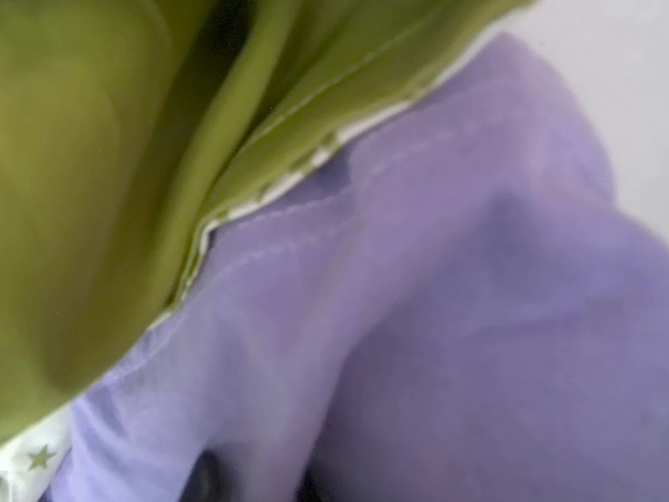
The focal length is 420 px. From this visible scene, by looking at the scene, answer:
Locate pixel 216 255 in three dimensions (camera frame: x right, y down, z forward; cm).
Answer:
(-2.1, 0.1, 7.1)

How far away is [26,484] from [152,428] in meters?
0.05

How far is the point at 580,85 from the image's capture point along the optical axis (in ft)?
0.37

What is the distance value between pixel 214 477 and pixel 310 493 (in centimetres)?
1.9

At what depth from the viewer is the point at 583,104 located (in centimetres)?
11.2

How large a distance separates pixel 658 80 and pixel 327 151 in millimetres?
85

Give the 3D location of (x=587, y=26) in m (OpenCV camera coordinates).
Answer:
(0.058, -0.050, 0.113)

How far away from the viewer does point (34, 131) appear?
0.05 m

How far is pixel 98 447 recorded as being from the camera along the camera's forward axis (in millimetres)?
96

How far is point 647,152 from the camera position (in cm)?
10.8

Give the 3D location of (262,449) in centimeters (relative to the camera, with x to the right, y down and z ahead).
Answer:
(-1.3, 3.2, 7.2)

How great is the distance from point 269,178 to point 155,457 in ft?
0.21

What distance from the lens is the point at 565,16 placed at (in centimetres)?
11.4

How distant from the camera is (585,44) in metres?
0.11

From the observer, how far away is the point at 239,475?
0.08 m

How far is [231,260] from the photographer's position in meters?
0.07

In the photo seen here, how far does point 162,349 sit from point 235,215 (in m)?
0.03
